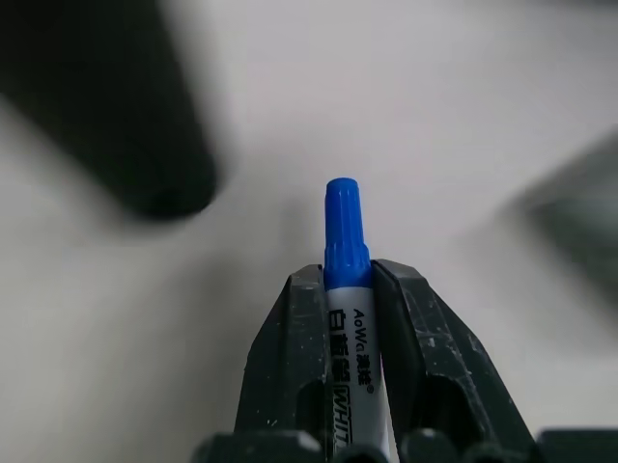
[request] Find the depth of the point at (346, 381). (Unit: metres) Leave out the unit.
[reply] 0.086
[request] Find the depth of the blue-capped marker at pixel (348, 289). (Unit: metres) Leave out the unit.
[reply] 0.096
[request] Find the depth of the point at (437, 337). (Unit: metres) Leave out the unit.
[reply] 0.067
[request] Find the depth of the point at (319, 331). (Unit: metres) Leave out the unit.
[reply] 0.070
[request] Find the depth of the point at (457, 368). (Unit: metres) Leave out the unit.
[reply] 0.063
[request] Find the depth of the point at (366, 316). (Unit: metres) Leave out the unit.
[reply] 0.091
